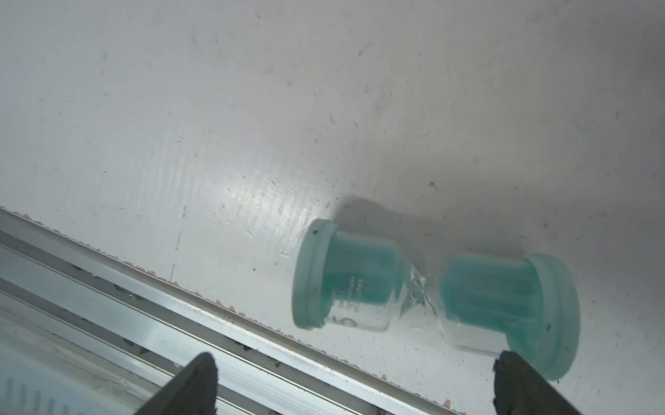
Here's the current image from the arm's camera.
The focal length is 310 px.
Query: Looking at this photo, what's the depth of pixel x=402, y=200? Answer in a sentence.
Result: By my estimate, pixel x=402, y=200 is 13.9 cm from the camera.
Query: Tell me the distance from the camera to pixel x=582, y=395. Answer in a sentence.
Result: Along the camera's viewing axis, pixel x=582, y=395 is 14.3 cm out.
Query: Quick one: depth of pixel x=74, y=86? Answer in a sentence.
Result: The depth of pixel x=74, y=86 is 15.4 cm.
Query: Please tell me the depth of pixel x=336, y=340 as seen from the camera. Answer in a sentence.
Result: The estimated depth of pixel x=336, y=340 from the camera is 16.0 cm.
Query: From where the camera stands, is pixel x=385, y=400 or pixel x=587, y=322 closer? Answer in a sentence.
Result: Between pixel x=385, y=400 and pixel x=587, y=322, the lens is nearest to pixel x=587, y=322.
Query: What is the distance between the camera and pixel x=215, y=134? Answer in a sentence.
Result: The distance from the camera to pixel x=215, y=134 is 14.9 cm.
